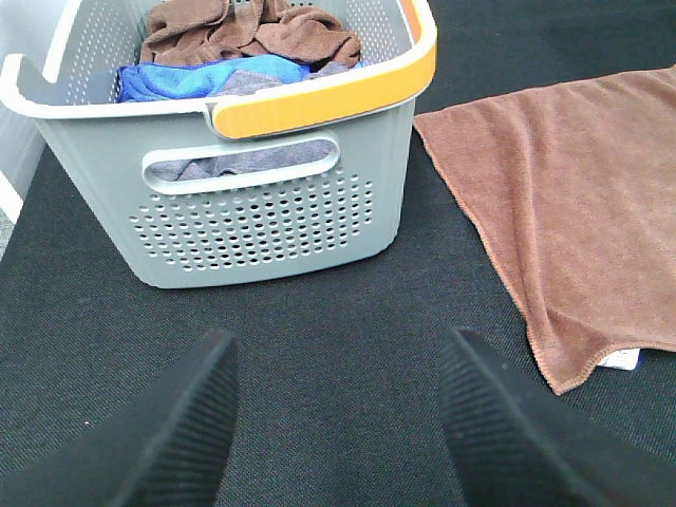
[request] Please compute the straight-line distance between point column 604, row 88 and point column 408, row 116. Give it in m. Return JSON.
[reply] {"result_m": 0.356}
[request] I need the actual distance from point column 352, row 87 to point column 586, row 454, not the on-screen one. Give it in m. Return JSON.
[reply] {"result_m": 0.250}
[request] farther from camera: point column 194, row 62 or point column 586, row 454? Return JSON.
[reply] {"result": "point column 194, row 62"}
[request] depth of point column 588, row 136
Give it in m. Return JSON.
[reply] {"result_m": 0.535}
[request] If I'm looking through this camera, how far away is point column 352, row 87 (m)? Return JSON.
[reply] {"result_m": 0.293}
